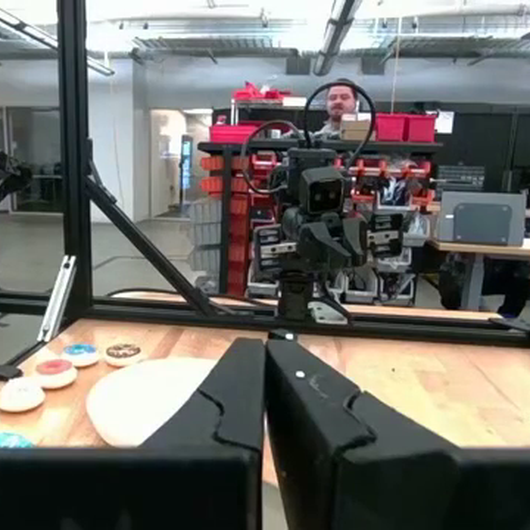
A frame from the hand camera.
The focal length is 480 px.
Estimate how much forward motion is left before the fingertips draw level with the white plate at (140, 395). ~33.6 cm
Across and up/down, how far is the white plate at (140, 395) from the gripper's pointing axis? 9.2 cm left, 25.3 cm down
